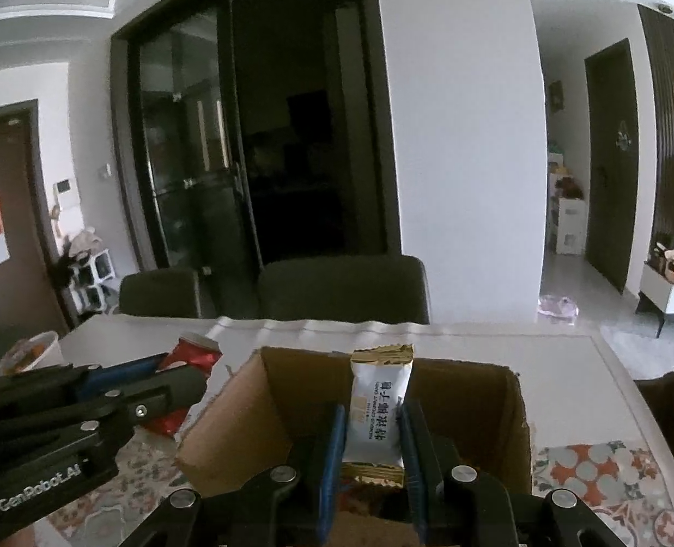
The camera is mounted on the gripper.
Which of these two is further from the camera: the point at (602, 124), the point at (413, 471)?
the point at (602, 124)
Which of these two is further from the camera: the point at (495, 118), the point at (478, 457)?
the point at (495, 118)
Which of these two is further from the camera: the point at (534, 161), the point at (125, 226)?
the point at (125, 226)
